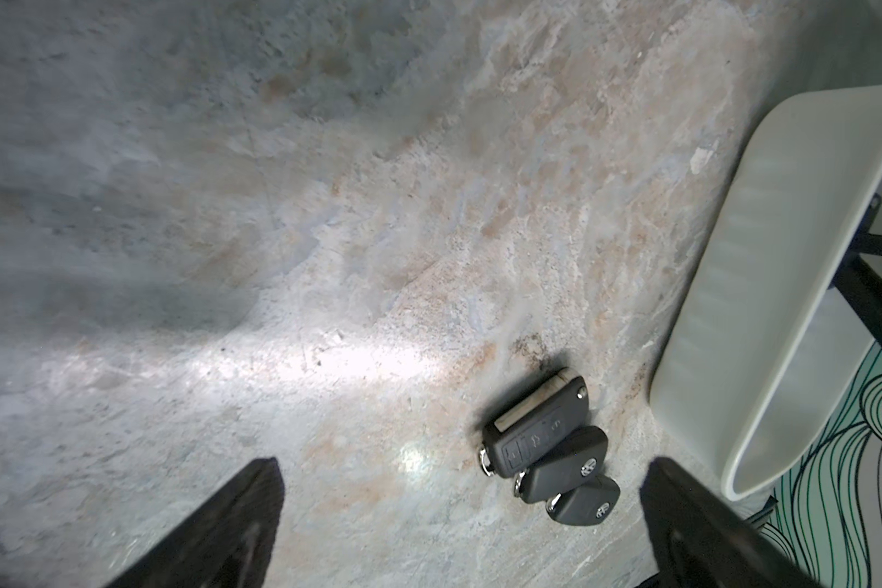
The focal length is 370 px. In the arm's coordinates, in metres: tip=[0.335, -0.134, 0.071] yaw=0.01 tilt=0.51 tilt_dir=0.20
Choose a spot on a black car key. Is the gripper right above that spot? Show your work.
Black car key: at (551, 413)
Where the gripper would land: (383, 347)
Offset right in the picture ≈ 0.078 m
Offset up in the picture ≈ -0.054 m
Picture right, in the arm's axes = (cos(yaw), sin(yaw)) = (cos(0.01), sin(0.01)) = (1.000, 0.010)
Picture up, in the arm's axes = (-sin(yaw), cos(yaw)) = (-0.010, 1.000)
Move = offset right · picture right + offset up · picture up = 0.078 · (1.000, 0.010) + (-0.054) · (-0.010, 1.000) = (0.079, -0.053) m
Target = tip + move = (0.335, -0.134) + (0.079, -0.053) = (0.414, -0.187) m
Distance to move = √(0.079² + (-0.053)²) = 0.095 m
Lined up (within 0.02 m)? 0.095 ≥ 0.02, so no
